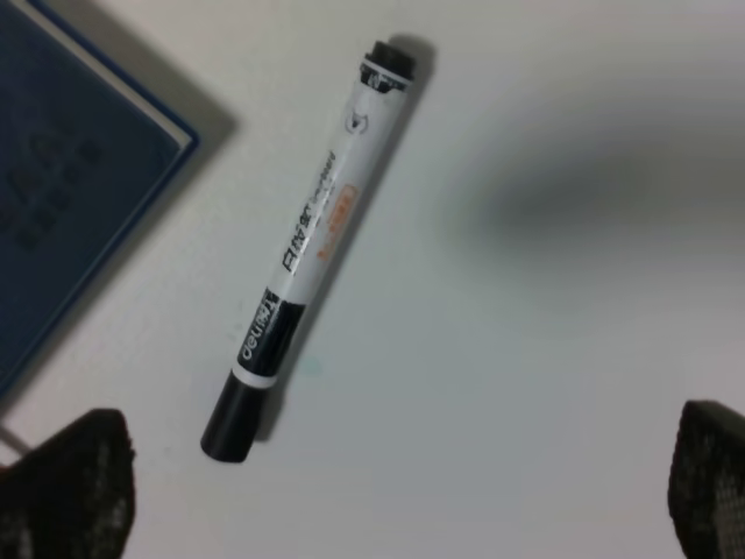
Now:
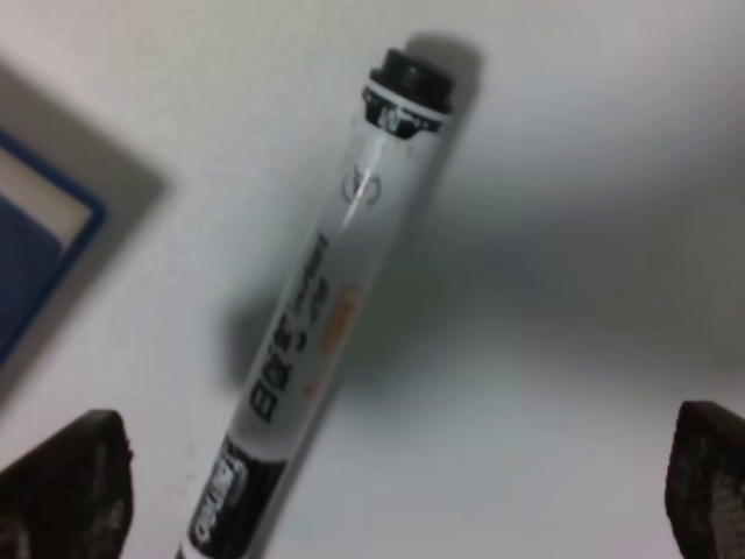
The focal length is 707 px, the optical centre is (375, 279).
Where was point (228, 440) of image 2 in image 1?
[267, 291]
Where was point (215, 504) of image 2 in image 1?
[257, 334]
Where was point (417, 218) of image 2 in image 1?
[394, 151]
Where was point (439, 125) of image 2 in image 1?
[404, 86]
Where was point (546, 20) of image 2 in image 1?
[474, 28]
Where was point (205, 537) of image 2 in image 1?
[249, 357]
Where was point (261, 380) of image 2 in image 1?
[290, 247]
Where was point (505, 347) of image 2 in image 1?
[451, 243]
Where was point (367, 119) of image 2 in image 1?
[361, 81]
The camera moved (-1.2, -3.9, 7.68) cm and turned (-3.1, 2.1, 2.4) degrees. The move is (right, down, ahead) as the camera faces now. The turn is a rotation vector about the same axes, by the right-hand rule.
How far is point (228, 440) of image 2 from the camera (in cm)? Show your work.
Same point in image 1: (267, 291)
Lens distortion: small
Without the rotation = (267, 291) rotated by (3.1, -2.1, -2.4) degrees = (240, 258)
Disparity in y = 258 - 440 = -182 px
Pixels from centre = 258 - 279 = -21 px
Depth = (focal length * move down - pixels from centre * move ahead) / disparity = (707 * (-3.9) - (-21) * 7.68) / (-182) = (-2757.3 - (-161.28)) / (-182) = -2596.02 / (-182) = 14.3 cm
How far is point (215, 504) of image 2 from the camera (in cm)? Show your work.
Same point in image 1: (257, 334)
Lens distortion: small
Without the rotation = (257, 334) rotated by (3.1, -2.1, -2.4) degrees = (232, 301)
Disparity in y = 301 - 504 = -203 px
Pixels from centre = 301 - 279 = 22 px
Depth = (focal length * move down - pixels from centre * move ahead) / disparity = (707 * (-3.9) - 22 * 7.68) / (-203) = (-2757.3 - 168.96) / (-203) = -2926.26 / (-203) = 14.4 cm
